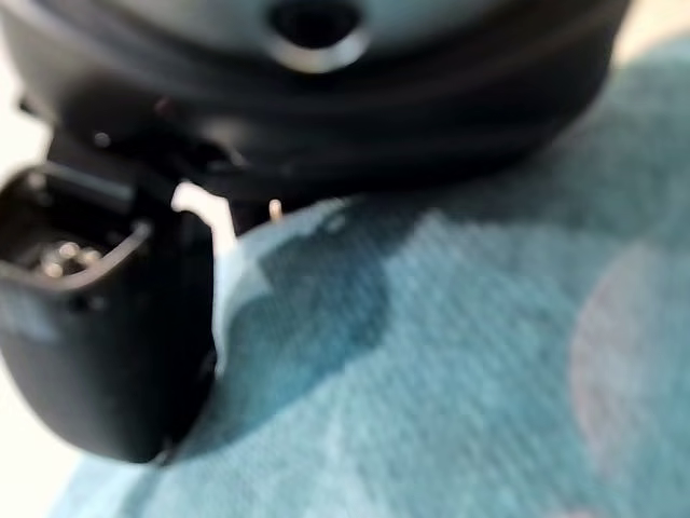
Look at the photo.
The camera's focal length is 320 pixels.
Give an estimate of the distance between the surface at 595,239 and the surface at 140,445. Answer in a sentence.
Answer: The distance is about 10.9 cm.
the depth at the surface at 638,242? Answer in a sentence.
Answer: The depth is 6.2 cm.
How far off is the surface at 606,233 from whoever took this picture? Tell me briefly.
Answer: Looks like 6.4 cm.
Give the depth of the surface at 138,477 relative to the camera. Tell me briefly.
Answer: Somewhere near 8.9 cm.
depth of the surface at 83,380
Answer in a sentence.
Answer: I'd estimate 6.2 cm.
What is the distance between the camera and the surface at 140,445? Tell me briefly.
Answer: Maybe 7.6 cm.
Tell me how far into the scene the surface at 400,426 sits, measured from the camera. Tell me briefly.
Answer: Depth: 6.3 cm.
